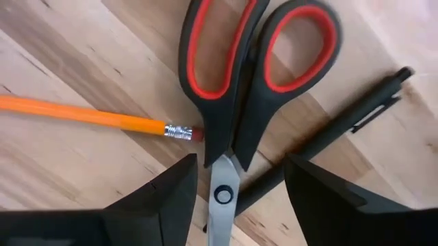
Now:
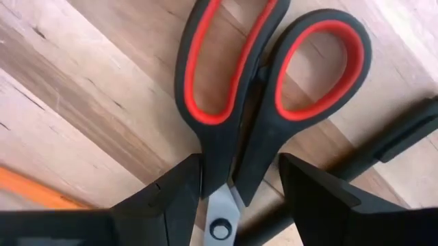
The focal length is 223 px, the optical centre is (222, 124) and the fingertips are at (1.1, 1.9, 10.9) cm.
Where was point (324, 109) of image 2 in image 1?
[305, 83]
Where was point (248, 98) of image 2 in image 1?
[241, 75]
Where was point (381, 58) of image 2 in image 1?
[350, 39]
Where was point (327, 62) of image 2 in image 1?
[305, 43]
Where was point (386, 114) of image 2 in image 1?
[354, 88]
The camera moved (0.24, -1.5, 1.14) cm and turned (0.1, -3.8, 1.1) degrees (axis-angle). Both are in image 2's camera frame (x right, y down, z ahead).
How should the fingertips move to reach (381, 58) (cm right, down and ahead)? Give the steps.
Match in image 1: (350, 39)
Lens distortion: small
Corrected for the turn = (350, 39) rotated by (-0.1, 3.8, -1.1) degrees = (369, 33)
Disparity in y = 33 − 58 = -25 px
Pixels from centre = 33 − 124 = -91 px
Depth = (focal length × move down − pixels from centre × move ahead) / disparity = (223 × (-1.5) − (-91) × 1.14) / (-25) = (-334.5 − (-103.74)) / (-25) = -230.76 / (-25) = 9.2 cm
Right of the camera = (x − centre x) × depth / focal length = (381 − 222) × 9.2 / 223 = 6.6 cm
Down from the camera = (y − centre y) × depth / focal length = (58 − 124) × 9.2 / 223 = -2.7 cm
Offset = (right, down, depth) − fingertips = (6.6, -2.7, 9.2) − (1.1, 1.9, 10.9) = (5.5, -4.6, -1.7) cm
Is that point where the fingertips would close? no
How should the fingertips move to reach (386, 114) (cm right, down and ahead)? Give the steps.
Match in image 1: (354, 88)
Lens distortion: small
Corrected for the turn = (354, 88) rotated by (-0.1, 3.8, -1.1) degrees = (374, 84)
Disparity in y = 84 − 114 = -30 px
Pixels from centre = 84 − 124 = -40 px
Depth = (focal length × move down − pixels from centre × move ahead) / disparity = (223 × (-1.5) − (-40) × 1.14) / (-30) = (-334.5 − (-45.6)) / (-30) = -288.9 / (-30) = 9.6 cm
Right of the camera = (x − centre x) × depth / focal length = (386 − 222) × 9.6 / 223 = 7.1 cm
Down from the camera = (y − centre y) × depth / focal length = (114 − 124) × 9.6 / 223 = -0.4 cm
Offset = (right, down, depth) − fingertips = (7.1, -0.4, 9.6) − (1.1, 1.9, 10.9) = (6.0, -2.3, -1.3) cm
Is that point where the fingertips would close? no
